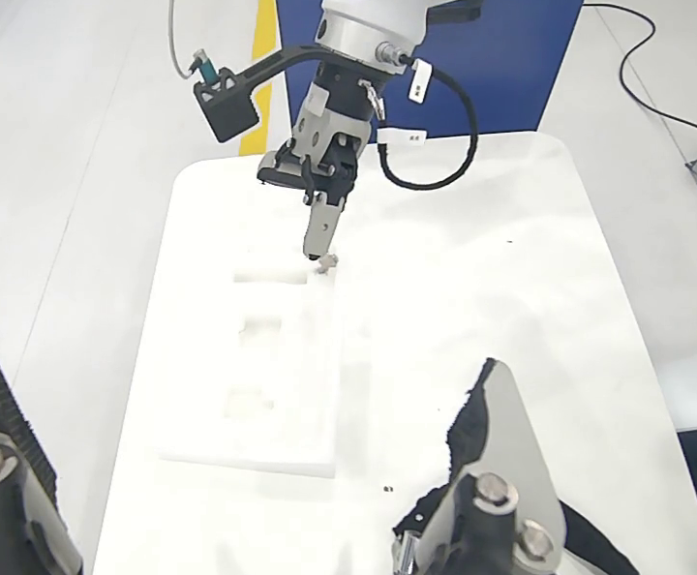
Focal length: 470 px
Estimate the distance that separates the spot at (455, 521) and the spot at (628, 1). Use m. A rough figure will do. Just the number.
2.7
The spot at (269, 504) vs the spot at (94, 13), which is nearer the lens?
spot at (269, 504)
What depth does the camera see the spot at (139, 12) at? Use m. A rough figure will do. Just the number.
2.3
Along the camera's optical axis, how much farther is the spot at (628, 1) than the spot at (264, 438)? Use m. A rough figure will do. Just the number.
1.7
How far back from the lens is the spot at (262, 27)? Use m. A rough figure will do. Just the number.
2.2
